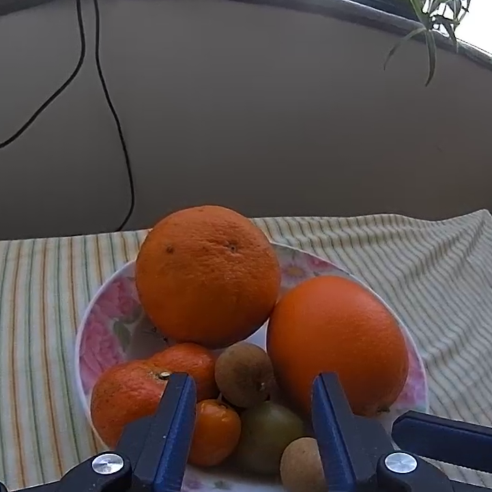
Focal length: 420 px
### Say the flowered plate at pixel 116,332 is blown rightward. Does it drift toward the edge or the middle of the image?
the middle

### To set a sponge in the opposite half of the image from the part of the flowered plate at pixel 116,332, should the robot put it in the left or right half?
right

